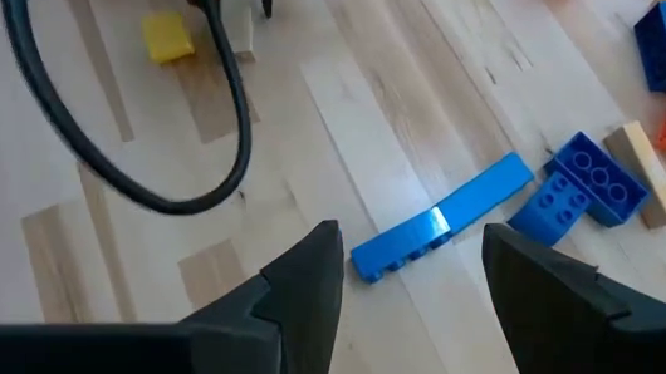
If the tan block located at (664, 211) tows the small yellow brick located at (166, 35) behind it, which way is the pair heading in the image, right or left?
right
Suppose the camera were aimed squarely at the small yellow brick located at (166, 35). Which way, left or right, should it pan to center the tan block located at (664, 211)?
right
